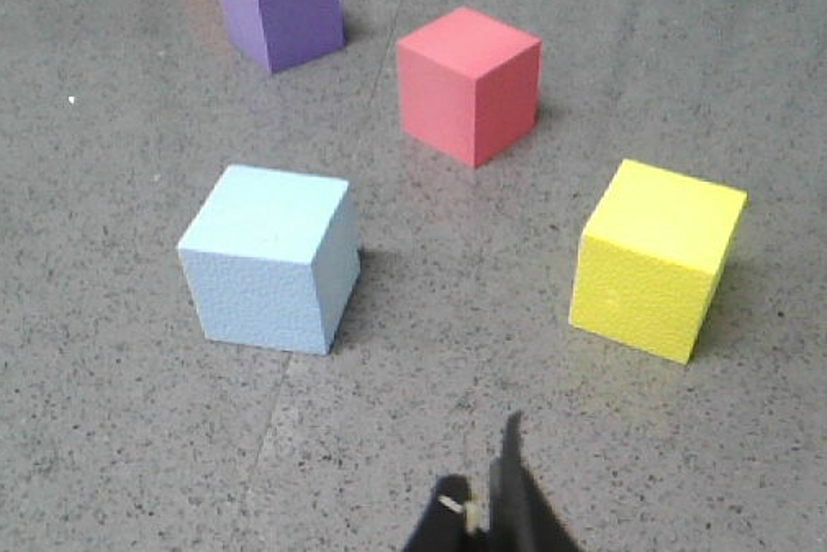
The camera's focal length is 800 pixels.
(1) What gripper opening do I need for the yellow cube at <657, 259>? I need it in cm. Answer in a sentence.
Solution: The width across the yellow cube at <657, 259> works out to 6.1 centimetres.
(2) Tell me how far into the scene the yellow cube at <657, 259> sits, measured from the camera. I need it in cm. Answer in a sentence.
Solution: The yellow cube at <657, 259> lies at roughly 34.6 centimetres from the camera.
(3) What is the true 3D distance from the yellow cube at <657, 259> to the red cube at <469, 84>? I need it in cm. Answer in a sentence.
Solution: The distance of the yellow cube at <657, 259> from the red cube at <469, 84> is about 16.7 centimetres.
(4) How far off is the red cube at <469, 84> from whoever took this picture? I need it in cm. Answer in a sentence.
Solution: In this image, the depth of the red cube at <469, 84> is roughly 44.8 centimetres.
(5) Can you estimate how wide the red cube at <469, 84> actually is? I need it in cm. Answer in a sentence.
Solution: A grasp on the red cube at <469, 84> requires a jaw opening of about 8.5 centimetres.
